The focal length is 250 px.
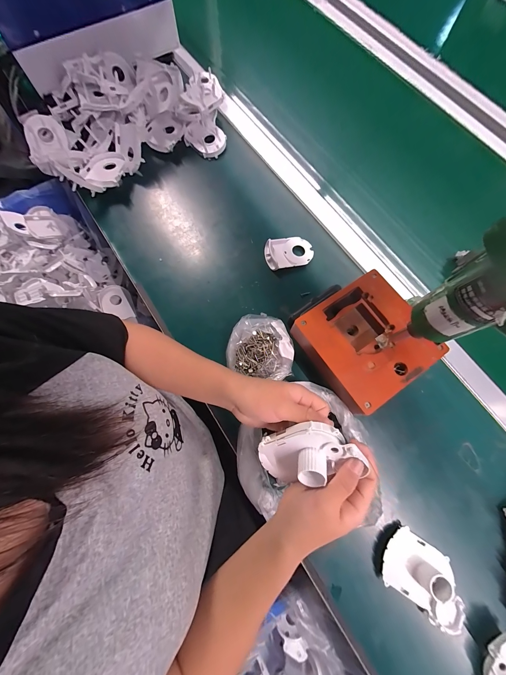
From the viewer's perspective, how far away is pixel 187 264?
0.44 meters

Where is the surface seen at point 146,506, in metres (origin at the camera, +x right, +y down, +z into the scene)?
(-0.099, 0.158, 0.233)

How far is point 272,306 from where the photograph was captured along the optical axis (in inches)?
16.76

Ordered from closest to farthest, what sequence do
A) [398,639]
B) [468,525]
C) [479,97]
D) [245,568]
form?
1. [245,568]
2. [398,639]
3. [468,525]
4. [479,97]

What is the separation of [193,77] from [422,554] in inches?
36.61

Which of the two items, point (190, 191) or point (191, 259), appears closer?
point (191, 259)

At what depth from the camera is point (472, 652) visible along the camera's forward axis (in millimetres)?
298

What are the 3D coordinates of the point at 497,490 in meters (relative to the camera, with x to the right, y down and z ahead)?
(0.338, 0.211, 0.346)

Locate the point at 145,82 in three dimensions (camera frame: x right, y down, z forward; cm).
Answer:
(-19.3, -45.6, 44.8)

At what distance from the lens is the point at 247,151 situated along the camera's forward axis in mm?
539

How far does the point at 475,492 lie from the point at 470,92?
2.962 feet

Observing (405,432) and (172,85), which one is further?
(172,85)

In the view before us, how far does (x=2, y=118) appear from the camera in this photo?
72.8 cm

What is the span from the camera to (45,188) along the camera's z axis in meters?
0.63

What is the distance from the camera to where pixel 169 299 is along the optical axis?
417mm

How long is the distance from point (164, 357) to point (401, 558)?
0.39 meters

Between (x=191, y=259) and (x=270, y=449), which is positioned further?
(x=191, y=259)

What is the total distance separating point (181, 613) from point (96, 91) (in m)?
0.75

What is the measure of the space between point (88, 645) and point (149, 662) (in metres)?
0.06

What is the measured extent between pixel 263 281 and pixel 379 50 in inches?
26.40

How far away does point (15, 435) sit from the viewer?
156 mm

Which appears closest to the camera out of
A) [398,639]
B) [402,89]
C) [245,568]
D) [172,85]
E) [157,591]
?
[157,591]

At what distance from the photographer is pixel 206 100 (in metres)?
0.47
